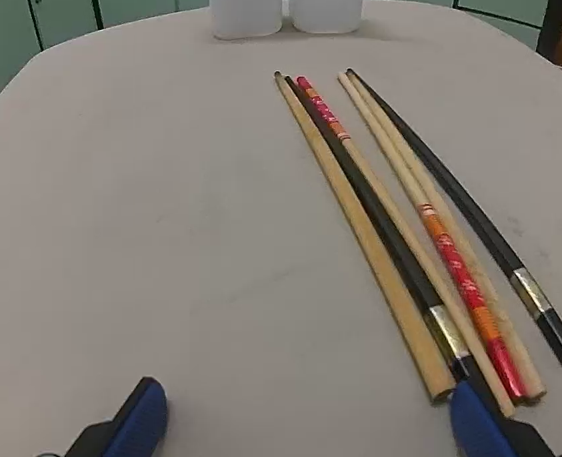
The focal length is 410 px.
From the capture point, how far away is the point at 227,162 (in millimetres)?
201

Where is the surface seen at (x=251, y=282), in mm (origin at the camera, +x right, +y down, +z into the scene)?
(-11, 19, 145)

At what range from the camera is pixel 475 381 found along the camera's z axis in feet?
0.323

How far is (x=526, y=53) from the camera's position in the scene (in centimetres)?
34.8

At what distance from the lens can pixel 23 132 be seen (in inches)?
10.22

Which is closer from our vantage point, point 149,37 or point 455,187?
point 455,187

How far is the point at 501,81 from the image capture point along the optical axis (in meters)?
0.279

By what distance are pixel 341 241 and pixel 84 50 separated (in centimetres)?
39.9

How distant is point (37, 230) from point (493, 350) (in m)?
0.201

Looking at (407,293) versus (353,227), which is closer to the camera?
(407,293)

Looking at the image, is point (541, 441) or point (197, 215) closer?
point (541, 441)

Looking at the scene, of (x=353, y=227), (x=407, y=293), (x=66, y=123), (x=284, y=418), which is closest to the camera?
(x=284, y=418)

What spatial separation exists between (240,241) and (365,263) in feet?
0.160

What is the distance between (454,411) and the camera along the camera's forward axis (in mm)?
100

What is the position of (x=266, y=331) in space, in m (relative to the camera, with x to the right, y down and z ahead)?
(-0.005, 0.033, 0.130)

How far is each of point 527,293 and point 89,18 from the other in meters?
2.210

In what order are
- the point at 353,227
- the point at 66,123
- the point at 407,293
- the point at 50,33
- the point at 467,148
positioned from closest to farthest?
the point at 407,293 → the point at 353,227 → the point at 467,148 → the point at 66,123 → the point at 50,33

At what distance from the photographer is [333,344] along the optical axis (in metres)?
0.125

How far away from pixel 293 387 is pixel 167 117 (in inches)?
7.36

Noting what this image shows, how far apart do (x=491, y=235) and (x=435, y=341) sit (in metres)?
0.059

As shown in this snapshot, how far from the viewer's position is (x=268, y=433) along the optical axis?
0.105 meters

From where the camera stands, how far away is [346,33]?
13.83 inches

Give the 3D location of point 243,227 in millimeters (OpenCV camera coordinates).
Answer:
(-15, 0, 166)
